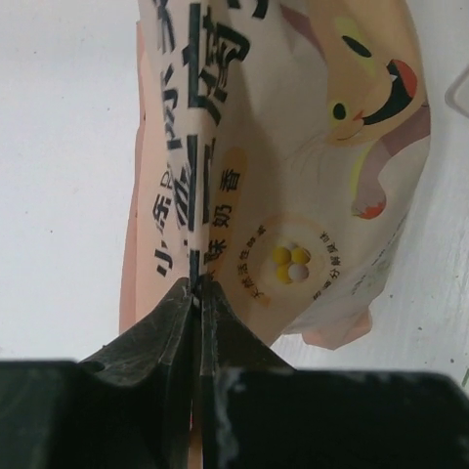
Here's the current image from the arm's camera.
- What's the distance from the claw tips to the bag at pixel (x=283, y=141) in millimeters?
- 57 millimetres.
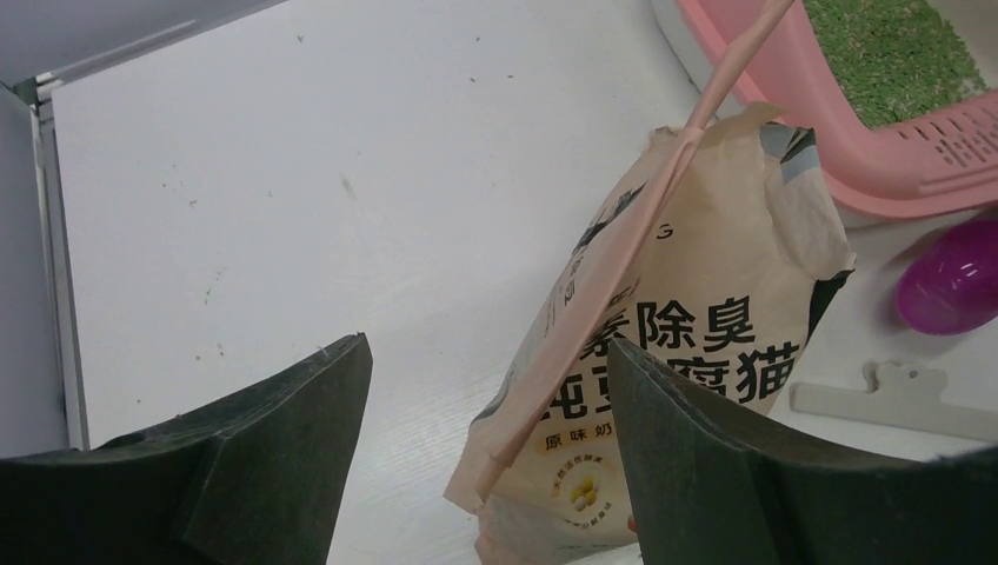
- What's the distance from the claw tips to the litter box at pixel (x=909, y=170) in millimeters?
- 333 millimetres.
